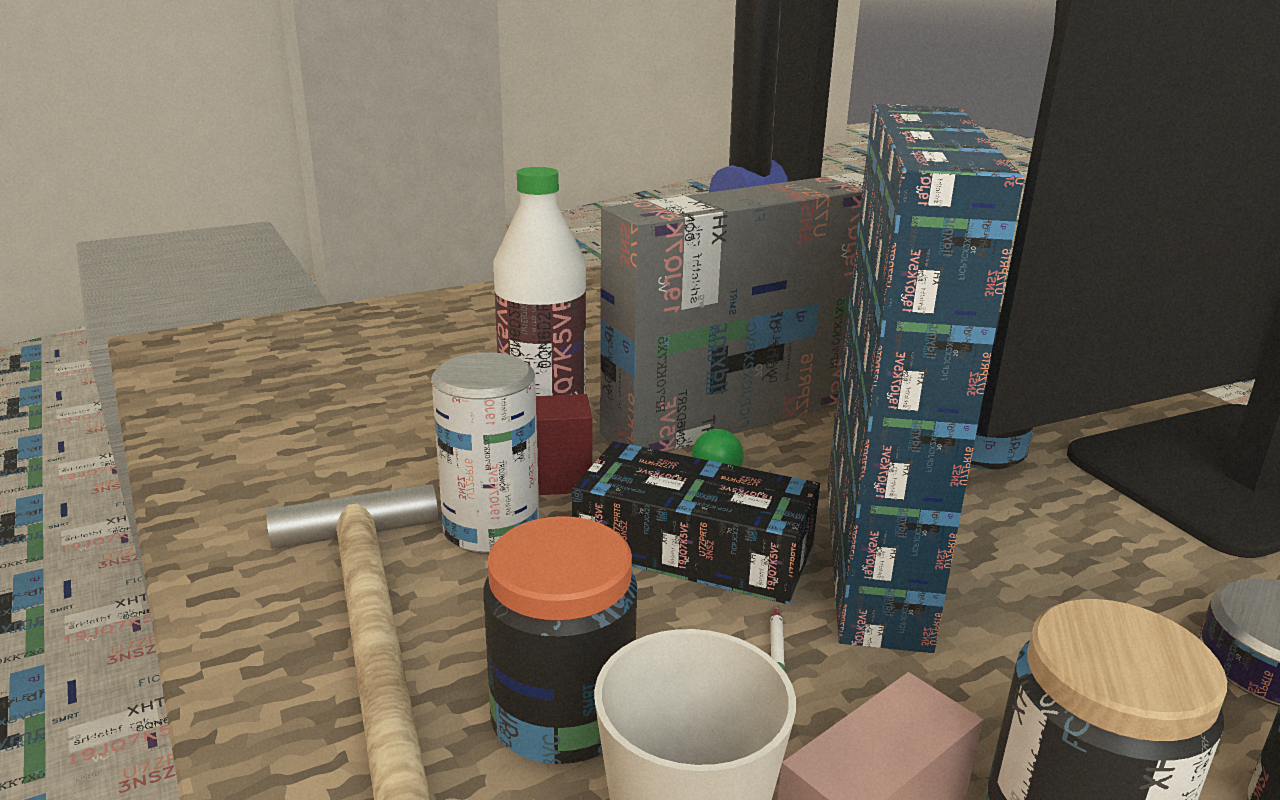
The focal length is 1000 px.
- lens-to-box at [703, 518] distance: 625 millimeters
- the point at [1022, 319]–the box at [703, 518] distance: 230 millimeters
- front-most of the point at [503, 316], the jar at [1109, 708]: the jar at [1109, 708]
- measured depth of the ball at [719, 447]: 741 millimeters
